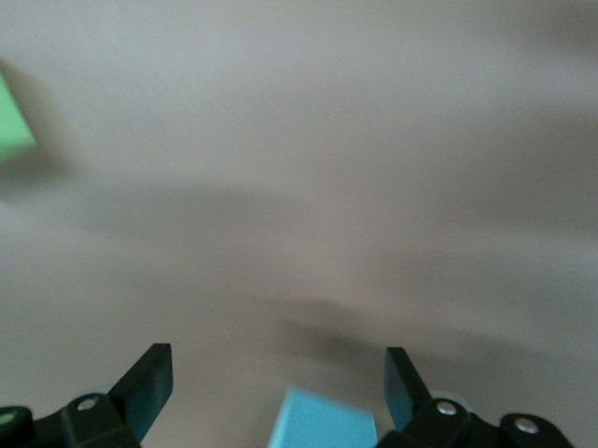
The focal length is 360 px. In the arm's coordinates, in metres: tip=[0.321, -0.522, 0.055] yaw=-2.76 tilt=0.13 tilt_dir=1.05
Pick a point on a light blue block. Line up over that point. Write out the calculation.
Light blue block: at (312, 420)
Spot straight below the gripper: (296, 309)
Gap right in the picture: about 0.014 m
Gap up in the picture: about -0.038 m
Picture right, in the arm's axes = (cos(yaw), sin(yaw)) = (cos(-2.76), sin(-2.76)) = (-0.928, -0.372)
Picture up, in the arm's axes = (-sin(yaw), cos(yaw)) = (0.372, -0.928)
Move = gap right * picture right + gap up * picture up = 0.014 * (-0.928, -0.372) + (-0.038) * (0.372, -0.928) = (-0.027, 0.030) m
New position = tip + move = (0.321, -0.522) + (-0.027, 0.030) = (0.294, -0.492) m
Length of the move = sqrt((-0.027)^2 + 0.030^2) = 0.040 m
Already lined up (within 0.02 m)? 0.040 >= 0.02, so no
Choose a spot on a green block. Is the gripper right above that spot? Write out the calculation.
Green block: at (17, 139)
Spot straight below the gripper: (296, 309)
Gap right in the picture: about -0.171 m
Gap up in the picture: about 0.108 m
Picture right, in the arm's axes = (cos(yaw), sin(yaw)) = (cos(-2.76), sin(-2.76)) = (-0.928, -0.372)
Picture up, in the arm's axes = (-sin(yaw), cos(yaw)) = (0.372, -0.928)
Move = gap right * picture right + gap up * picture up = -0.171 * (-0.928, -0.372) + 0.108 * (0.372, -0.928) = (0.199, -0.037) m
New position = tip + move = (0.321, -0.522) + (0.199, -0.037) = (0.520, -0.559) m
Length of the move = sqrt(0.199^2 + (-0.037)^2) = 0.202 m
Lined up (within 0.02 m)? 0.202 >= 0.02, so no
